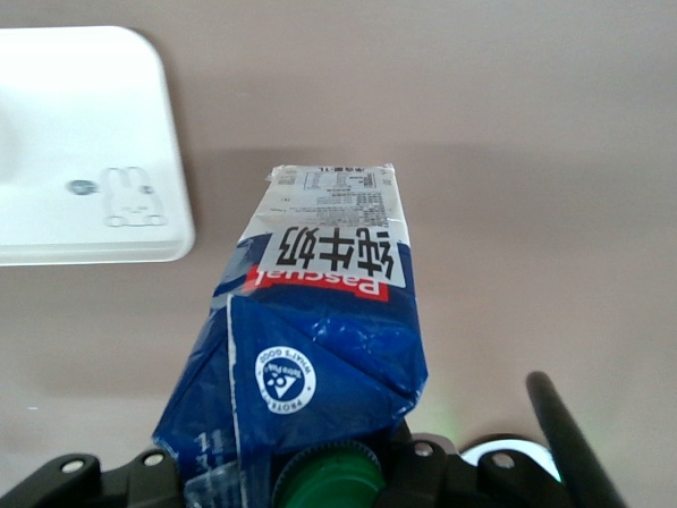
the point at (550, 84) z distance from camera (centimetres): 38.6
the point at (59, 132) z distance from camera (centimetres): 40.1
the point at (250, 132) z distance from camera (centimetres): 40.6
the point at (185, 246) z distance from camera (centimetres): 45.6
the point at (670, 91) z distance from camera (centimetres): 38.9
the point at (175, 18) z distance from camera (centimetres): 36.0
